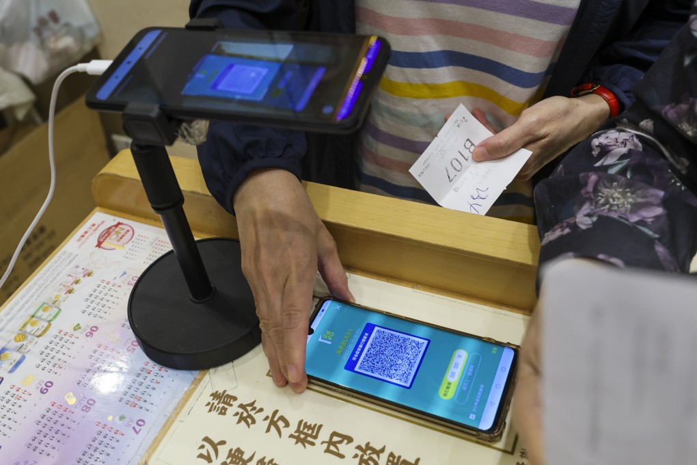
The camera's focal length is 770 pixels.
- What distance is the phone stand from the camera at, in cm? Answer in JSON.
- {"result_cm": 51.7}
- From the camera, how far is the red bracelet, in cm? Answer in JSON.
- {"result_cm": 63.3}
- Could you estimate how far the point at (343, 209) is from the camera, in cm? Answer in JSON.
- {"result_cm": 56.2}
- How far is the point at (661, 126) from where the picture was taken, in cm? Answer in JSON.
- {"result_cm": 50.3}
